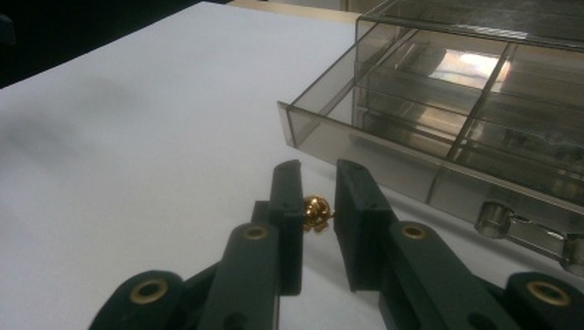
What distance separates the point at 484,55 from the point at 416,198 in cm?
9.7

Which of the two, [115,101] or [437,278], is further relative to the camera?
[115,101]

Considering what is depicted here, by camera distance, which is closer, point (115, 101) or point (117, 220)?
point (117, 220)

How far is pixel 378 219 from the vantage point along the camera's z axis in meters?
0.07

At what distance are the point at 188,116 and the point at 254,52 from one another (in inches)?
5.90

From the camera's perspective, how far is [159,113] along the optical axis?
1.086 ft

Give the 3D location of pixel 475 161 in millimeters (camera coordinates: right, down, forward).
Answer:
(122, -2, 197)

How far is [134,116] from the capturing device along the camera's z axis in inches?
13.07

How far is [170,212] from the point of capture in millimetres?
231

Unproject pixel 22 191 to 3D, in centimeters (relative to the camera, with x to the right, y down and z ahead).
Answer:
(-24.0, 2.4, 26.5)

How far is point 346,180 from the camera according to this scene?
0.289 ft

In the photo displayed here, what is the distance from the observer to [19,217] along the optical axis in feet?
0.80

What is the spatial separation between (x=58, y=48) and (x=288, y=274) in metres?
0.97

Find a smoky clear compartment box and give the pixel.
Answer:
(415,131)

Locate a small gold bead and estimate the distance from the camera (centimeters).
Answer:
[317, 212], 10.2 centimeters

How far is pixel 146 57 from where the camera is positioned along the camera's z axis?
0.44 m

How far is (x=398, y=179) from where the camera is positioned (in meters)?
0.13

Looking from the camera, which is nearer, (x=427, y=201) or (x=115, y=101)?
(x=427, y=201)

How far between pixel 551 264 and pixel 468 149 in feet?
0.26
